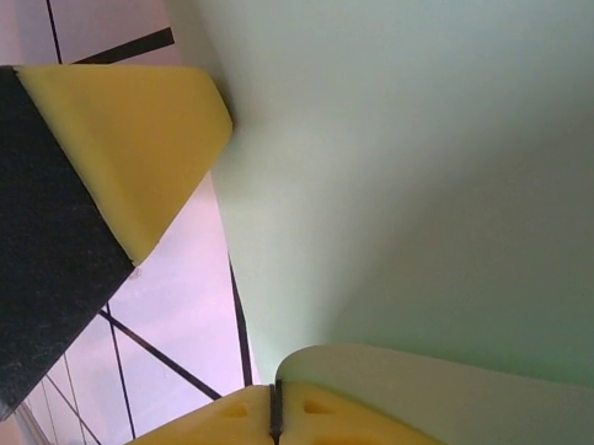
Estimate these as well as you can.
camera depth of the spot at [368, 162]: 8cm
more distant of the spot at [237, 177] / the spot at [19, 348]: The spot at [237, 177]
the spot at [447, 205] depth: 7cm
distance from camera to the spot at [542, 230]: 6cm
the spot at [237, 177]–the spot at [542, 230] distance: 6cm
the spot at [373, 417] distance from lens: 8cm
